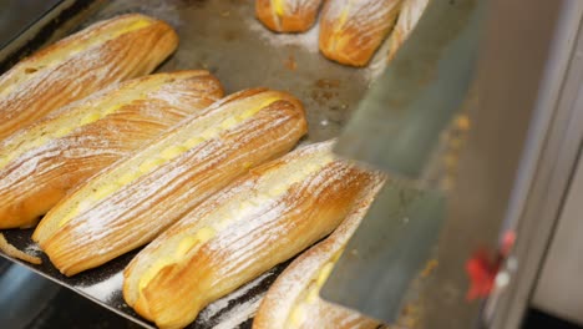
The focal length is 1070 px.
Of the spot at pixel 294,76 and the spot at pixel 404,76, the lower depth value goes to the spot at pixel 404,76.
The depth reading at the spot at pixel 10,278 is 654mm.
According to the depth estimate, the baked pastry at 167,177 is 582mm from the camera.
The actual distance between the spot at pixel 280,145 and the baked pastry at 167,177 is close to 71mm.
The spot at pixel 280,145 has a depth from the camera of 612mm.
